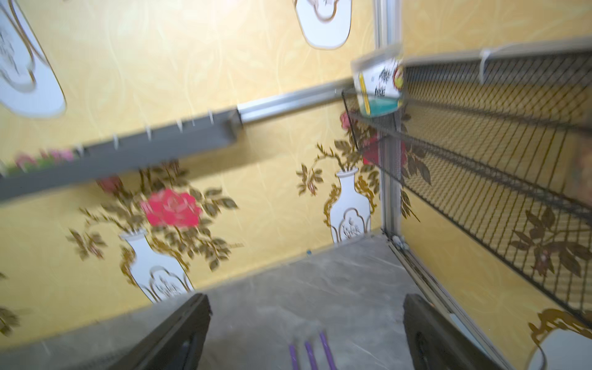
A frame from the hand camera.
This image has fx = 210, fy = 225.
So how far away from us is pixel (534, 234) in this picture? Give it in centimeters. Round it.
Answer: 27cm
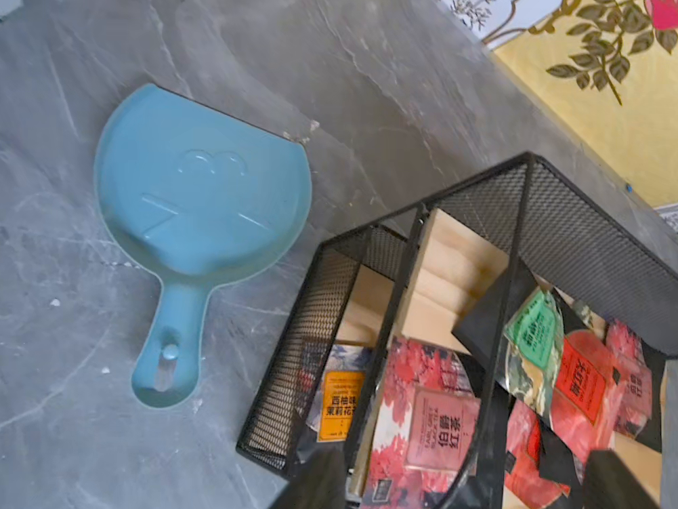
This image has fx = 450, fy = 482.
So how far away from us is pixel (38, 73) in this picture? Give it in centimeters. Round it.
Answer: 35cm
